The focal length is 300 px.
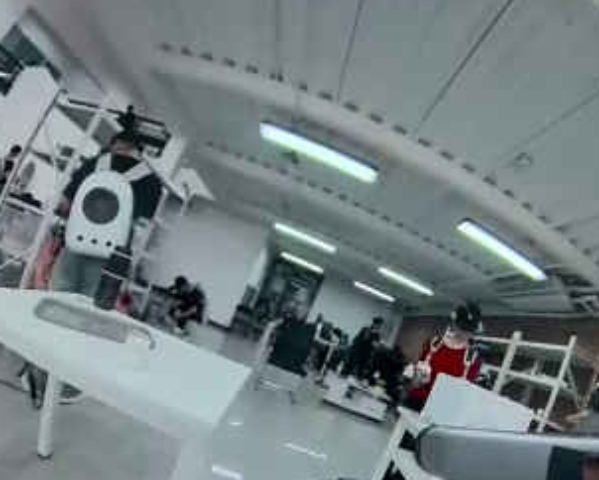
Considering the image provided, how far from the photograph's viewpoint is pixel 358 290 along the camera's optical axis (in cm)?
505.2

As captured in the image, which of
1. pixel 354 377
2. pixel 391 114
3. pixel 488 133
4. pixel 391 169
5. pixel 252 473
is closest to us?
pixel 252 473

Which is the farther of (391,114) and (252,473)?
(391,114)

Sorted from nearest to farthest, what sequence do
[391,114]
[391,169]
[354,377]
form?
[391,114] → [391,169] → [354,377]

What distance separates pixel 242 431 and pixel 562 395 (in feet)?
12.050

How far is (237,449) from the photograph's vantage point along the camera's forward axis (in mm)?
1811

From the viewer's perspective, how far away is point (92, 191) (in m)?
1.439

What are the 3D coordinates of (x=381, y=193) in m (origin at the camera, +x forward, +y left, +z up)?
(3.970, -1.064, 0.641)

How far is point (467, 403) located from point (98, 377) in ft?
4.444

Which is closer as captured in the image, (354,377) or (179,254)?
(354,377)

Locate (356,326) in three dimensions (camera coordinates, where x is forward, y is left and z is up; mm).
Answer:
(4918, -960, -1455)

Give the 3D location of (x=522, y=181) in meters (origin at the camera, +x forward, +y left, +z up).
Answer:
(2.369, -1.967, 0.643)

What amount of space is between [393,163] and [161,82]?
2.730 m

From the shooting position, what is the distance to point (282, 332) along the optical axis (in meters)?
3.614

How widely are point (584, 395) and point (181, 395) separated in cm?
399.3

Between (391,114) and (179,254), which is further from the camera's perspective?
(179,254)

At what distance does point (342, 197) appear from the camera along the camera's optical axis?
4625 mm

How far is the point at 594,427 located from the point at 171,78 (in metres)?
4.213

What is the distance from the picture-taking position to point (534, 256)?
3.145 metres

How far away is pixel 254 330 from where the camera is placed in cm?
480.1

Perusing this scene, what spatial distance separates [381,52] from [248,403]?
3.314 m

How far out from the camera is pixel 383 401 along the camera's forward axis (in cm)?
373.7

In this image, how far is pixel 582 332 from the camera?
9.107 ft
